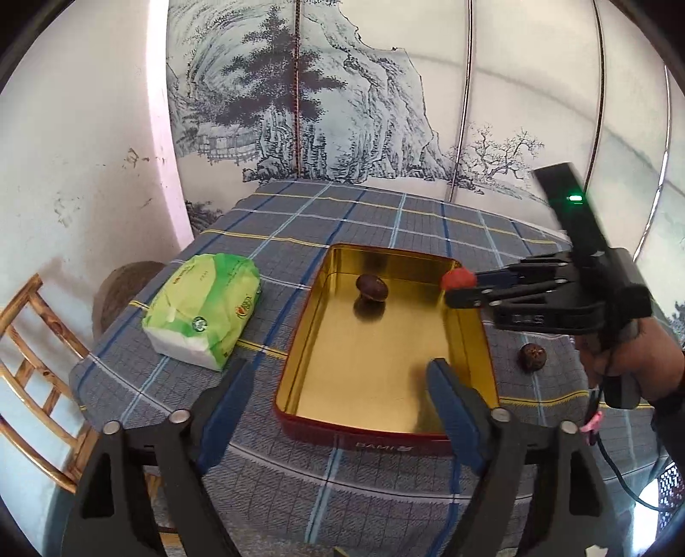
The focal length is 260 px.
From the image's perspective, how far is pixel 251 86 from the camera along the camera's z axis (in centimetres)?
58.3

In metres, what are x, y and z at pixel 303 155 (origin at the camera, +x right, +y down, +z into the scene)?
(-0.116, -0.418, 0.735)

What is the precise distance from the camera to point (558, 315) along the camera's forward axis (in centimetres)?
11.7

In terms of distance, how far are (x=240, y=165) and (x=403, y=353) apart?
2.640 ft

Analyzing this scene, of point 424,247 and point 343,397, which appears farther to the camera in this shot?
point 424,247

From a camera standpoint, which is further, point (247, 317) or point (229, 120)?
point (229, 120)

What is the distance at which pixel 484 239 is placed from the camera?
48.2cm

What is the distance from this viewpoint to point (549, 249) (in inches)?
18.63

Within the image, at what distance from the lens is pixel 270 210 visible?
1.777 feet

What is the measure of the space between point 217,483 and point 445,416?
0.616ft

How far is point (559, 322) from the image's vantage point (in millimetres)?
117

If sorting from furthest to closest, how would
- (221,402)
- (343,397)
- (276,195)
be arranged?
(276,195)
(343,397)
(221,402)

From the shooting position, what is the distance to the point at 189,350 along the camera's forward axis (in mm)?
217

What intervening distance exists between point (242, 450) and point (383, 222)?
459 mm

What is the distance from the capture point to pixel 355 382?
0.783 ft

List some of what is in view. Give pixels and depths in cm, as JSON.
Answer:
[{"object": "green tissue pack", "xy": [203, 311], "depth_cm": 23.5}, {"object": "gold-lined tin", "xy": [469, 343], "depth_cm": 25.4}, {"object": "checked tabletop", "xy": [385, 214], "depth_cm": 53.9}]

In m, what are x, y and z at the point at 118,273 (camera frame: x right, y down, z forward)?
(-0.766, -0.060, 0.668)

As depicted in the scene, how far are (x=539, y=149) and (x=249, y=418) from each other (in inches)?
37.71
